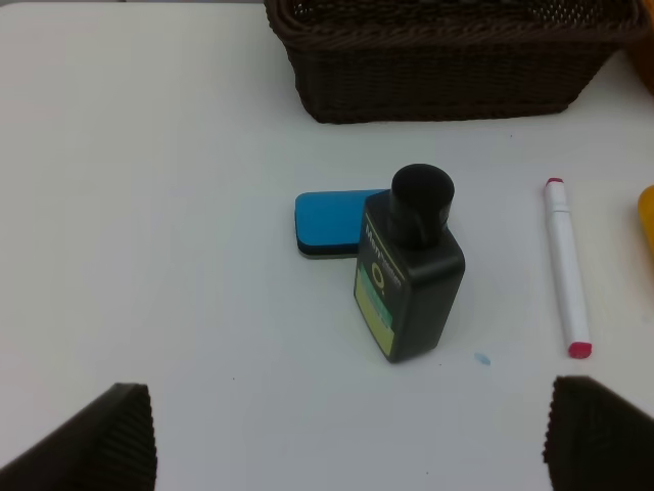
Work out how far the spot at pixel 19,392 is from the camera's viewpoint. In millimetres, please. Answer in JSON.

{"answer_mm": 376}

In this picture, how far from the camera is the spot at pixel 608,161? In millimetres, please. Answer in JSON.

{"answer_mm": 521}

Now find how far the spot at pixel 309,302 is from the spot at pixel 19,392. In millimetres, please. Answer in JSON.

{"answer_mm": 185}

farther from camera: the spot at pixel 531,260 than the spot at pixel 413,203? Answer in JSON.

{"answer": true}

How far is the spot at pixel 305,342 located from the spot at pixel 608,161? In millimetres, please. Answer in JSON.

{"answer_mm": 304}

